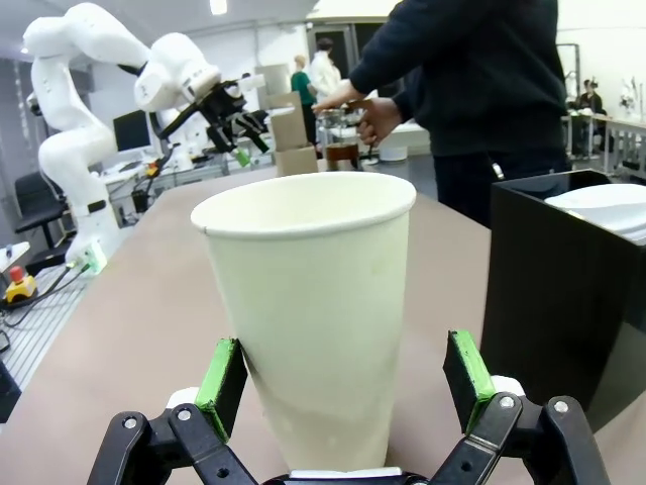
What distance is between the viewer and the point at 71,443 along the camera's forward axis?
217 mm

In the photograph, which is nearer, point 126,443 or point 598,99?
point 126,443

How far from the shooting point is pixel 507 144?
0.569 meters

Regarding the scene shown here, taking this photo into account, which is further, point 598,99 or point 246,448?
point 598,99

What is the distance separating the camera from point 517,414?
8.2 centimetres

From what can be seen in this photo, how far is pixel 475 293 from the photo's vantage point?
0.353 m

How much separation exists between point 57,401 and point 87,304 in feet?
0.673

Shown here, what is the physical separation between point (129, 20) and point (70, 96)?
4412 mm

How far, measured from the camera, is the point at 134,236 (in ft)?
2.267

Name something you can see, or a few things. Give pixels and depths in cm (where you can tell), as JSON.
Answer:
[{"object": "cup", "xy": [314, 302], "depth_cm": 10.6}, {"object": "glass carafe", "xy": [341, 136]}, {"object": "box", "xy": [556, 293], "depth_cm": 17.0}]

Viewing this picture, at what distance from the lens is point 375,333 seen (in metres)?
0.123

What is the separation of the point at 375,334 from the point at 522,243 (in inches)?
4.87

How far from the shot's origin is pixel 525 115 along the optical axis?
0.538 meters

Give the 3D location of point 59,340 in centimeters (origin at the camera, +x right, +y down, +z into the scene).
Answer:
(-32.5, 11.0, 36.0)

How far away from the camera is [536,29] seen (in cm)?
47.7

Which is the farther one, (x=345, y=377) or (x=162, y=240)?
(x=162, y=240)

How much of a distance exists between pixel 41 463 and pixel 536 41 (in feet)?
2.790

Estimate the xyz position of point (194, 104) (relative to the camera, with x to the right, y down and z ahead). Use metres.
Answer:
(-0.252, -0.284, 0.650)
